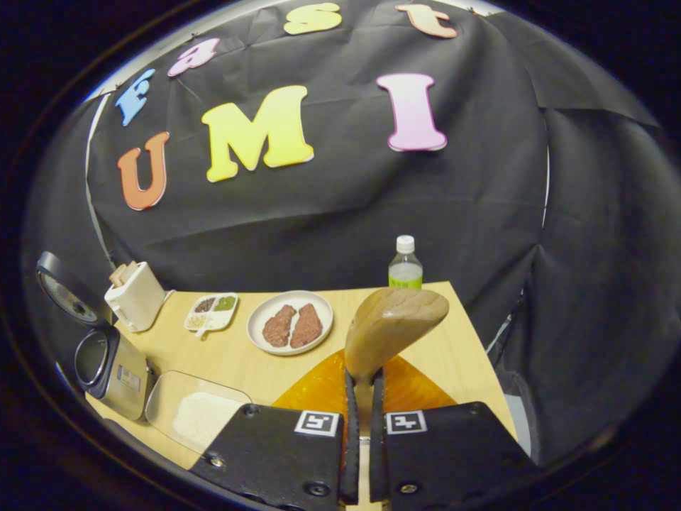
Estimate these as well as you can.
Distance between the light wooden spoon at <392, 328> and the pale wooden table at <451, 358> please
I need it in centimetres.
36.3
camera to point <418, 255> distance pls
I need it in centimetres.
68.7
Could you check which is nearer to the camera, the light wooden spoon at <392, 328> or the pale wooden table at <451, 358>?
light wooden spoon
